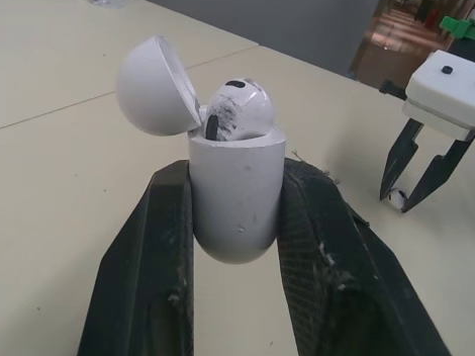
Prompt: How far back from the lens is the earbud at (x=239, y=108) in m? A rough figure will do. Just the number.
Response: 0.08

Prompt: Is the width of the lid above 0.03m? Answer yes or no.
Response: No

